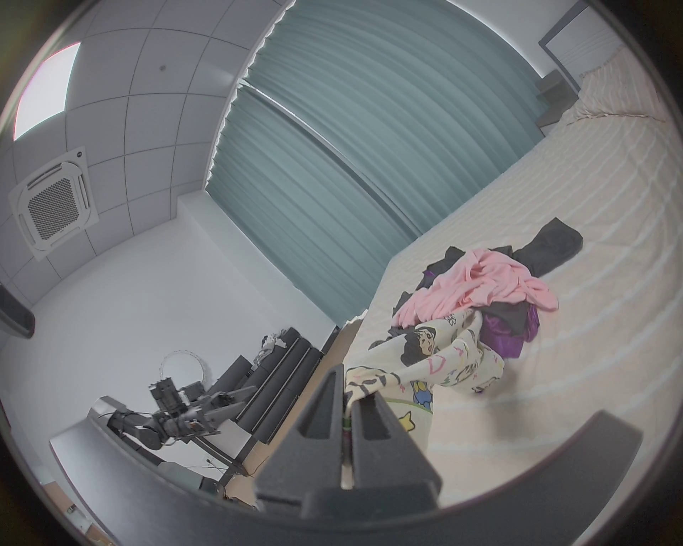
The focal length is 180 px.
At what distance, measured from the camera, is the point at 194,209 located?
6.662 ft

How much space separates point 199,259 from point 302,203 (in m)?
1.66

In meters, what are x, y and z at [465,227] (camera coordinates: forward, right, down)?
(0.761, 0.596, -0.220)

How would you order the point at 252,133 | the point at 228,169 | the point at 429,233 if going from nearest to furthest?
the point at 429,233
the point at 252,133
the point at 228,169

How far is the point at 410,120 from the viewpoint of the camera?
3.541 feet

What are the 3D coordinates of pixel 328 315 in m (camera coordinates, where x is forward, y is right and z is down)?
(2.516, -0.169, 0.590)

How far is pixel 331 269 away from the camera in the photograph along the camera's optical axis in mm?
2112

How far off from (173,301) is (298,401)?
6.058 feet

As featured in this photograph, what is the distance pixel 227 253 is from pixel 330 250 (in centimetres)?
130.7

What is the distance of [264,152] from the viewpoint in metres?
1.65

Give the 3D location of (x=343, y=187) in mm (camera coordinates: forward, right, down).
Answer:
(1565, 22, -769)

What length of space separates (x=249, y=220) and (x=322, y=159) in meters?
1.30

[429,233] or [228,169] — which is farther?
[228,169]

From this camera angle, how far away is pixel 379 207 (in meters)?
1.52

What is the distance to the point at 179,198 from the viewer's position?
76.41 inches

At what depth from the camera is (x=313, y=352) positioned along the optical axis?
2.10 metres

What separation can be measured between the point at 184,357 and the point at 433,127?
122.92 inches

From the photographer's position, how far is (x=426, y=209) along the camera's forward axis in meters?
1.38

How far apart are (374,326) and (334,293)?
1.49 meters

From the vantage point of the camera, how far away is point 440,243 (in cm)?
89.1

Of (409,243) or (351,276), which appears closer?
(409,243)

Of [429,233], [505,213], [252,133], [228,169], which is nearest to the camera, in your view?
[505,213]

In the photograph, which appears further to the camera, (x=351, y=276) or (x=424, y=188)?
(x=351, y=276)
